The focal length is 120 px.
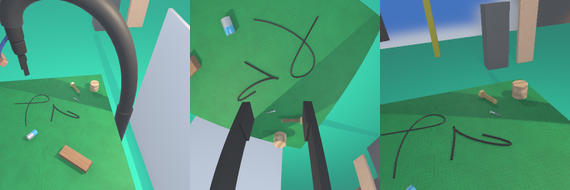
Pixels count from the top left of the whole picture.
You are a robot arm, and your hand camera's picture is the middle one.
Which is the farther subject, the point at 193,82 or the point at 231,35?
the point at 193,82

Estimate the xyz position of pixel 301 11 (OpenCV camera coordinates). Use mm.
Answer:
(39, -210, 262)

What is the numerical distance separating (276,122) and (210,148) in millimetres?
564

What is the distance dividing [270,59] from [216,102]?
0.270 metres

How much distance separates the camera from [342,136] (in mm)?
1450

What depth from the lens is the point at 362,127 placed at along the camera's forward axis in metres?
1.357

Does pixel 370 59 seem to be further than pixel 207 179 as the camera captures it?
Yes

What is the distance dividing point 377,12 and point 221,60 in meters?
1.134

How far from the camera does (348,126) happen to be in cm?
134.1

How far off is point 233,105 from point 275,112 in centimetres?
15.7

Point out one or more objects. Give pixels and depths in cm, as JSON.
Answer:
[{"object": "bolt", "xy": [271, 111], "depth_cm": 43.5}, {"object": "battery", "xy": [227, 25], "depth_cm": 26.4}, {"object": "cylinder", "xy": [280, 140], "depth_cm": 46.2}]

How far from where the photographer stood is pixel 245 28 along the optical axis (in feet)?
0.955

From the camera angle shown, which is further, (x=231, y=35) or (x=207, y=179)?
(x=207, y=179)

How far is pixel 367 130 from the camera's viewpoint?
1.400 metres

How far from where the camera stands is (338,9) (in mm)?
249

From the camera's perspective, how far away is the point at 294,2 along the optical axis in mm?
251

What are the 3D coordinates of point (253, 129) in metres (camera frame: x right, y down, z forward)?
(-0.135, 0.145, 0.502)

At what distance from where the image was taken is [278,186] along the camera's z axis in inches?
25.37
